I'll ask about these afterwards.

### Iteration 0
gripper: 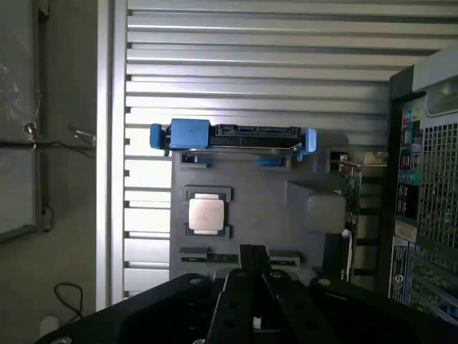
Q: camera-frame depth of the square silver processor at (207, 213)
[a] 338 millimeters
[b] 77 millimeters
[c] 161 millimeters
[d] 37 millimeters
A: a
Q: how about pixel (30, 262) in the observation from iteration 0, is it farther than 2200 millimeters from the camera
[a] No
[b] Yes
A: a

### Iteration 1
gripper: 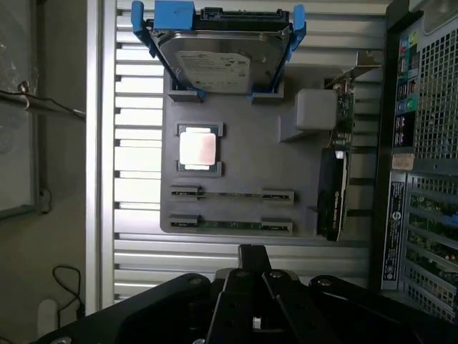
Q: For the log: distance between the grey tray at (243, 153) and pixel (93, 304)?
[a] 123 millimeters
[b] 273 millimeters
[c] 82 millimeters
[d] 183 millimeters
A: b
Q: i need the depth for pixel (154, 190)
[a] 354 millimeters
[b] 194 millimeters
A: a
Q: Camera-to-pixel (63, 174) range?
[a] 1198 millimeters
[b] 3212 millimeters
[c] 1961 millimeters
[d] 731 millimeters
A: a
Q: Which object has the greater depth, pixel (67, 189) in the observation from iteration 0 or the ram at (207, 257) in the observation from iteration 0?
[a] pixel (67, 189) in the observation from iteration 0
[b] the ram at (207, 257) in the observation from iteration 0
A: a
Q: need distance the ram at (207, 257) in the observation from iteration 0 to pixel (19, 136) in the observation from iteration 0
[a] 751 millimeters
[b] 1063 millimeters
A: b

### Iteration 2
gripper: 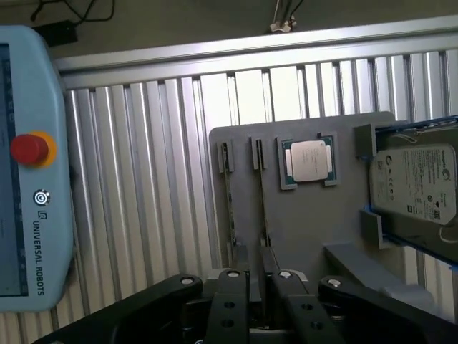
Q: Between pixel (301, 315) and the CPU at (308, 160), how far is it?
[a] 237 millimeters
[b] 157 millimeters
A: a
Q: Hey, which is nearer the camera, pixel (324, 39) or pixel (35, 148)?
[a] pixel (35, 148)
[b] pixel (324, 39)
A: a
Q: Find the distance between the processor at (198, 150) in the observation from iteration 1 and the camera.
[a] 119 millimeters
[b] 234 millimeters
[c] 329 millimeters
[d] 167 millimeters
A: c
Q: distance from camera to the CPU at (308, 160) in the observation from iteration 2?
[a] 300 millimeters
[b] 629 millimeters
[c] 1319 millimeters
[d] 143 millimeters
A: a
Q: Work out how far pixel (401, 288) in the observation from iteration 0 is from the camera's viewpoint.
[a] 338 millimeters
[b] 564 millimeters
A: a
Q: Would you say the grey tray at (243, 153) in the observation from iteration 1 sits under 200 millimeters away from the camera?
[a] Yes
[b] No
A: b
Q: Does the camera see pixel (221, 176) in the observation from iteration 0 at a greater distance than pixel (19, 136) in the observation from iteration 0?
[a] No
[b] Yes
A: a
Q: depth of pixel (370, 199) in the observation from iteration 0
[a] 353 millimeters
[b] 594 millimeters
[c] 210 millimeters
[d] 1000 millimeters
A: a
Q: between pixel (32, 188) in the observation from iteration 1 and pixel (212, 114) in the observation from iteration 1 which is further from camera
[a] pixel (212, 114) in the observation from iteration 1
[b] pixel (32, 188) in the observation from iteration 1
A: b
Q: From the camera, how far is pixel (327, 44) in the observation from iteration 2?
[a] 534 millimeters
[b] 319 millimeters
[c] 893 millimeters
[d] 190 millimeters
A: b
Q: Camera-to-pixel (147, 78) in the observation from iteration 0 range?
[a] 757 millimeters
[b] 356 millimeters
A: b
